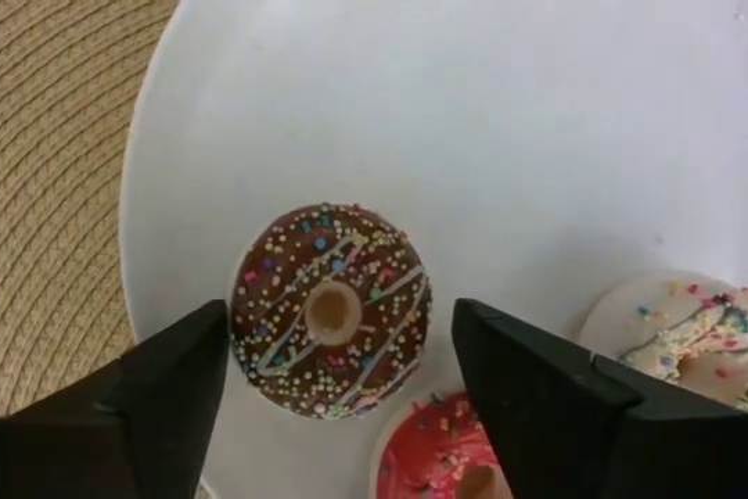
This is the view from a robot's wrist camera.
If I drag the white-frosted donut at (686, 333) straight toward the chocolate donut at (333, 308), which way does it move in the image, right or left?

left

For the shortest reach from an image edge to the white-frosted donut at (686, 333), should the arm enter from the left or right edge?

right

